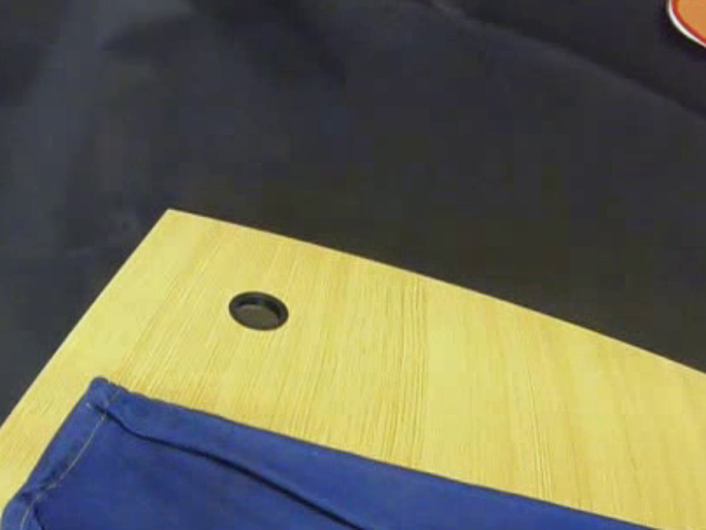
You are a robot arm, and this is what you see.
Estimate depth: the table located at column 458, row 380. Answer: 42.6 cm
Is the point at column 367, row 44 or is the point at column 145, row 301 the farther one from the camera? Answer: the point at column 145, row 301
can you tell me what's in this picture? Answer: a corner of a light wooden surface with a dark round hole in it, some blue fabric lying on top, a dark backdrop behind it, and a bit of something orange with a red and white rim at the top right.
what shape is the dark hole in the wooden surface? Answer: it's round, looking like an oval from this angle.
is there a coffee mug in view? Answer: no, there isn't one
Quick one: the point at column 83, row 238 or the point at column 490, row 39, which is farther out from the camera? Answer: the point at column 83, row 238
